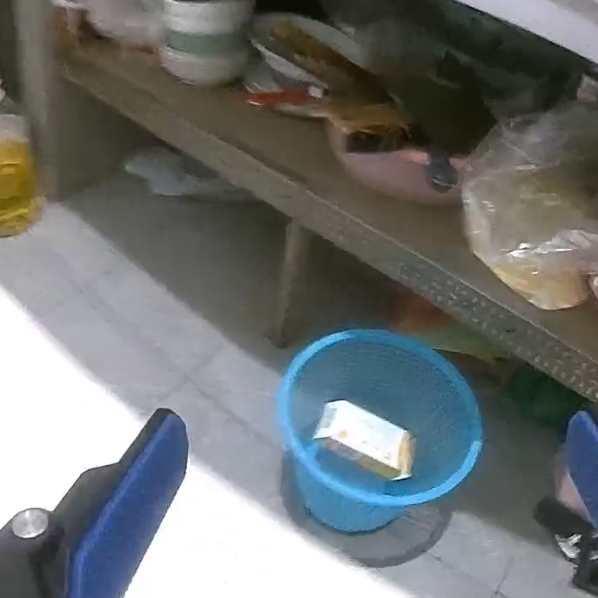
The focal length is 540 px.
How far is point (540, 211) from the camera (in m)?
0.474
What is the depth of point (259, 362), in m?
0.898
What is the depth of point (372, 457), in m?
0.704
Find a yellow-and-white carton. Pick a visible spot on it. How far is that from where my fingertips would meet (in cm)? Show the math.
Where the fingertips would meet: at (378, 413), depth ≈ 13.1 cm
Yellow-and-white carton: at (366, 440), depth ≈ 71.9 cm
Ahead = object depth - fingertip depth = 71.9 - 13.1 = 58.8 cm
Right of the fingertips ≈ -1.8 cm
Down from the fingertips ≈ 19.7 cm
Straight-line distance = sqrt(ahead^2 + right^2 + down^2) = sqrt(58.8^2 + (-1.8)^2 + 19.7^2) = 62.0 cm
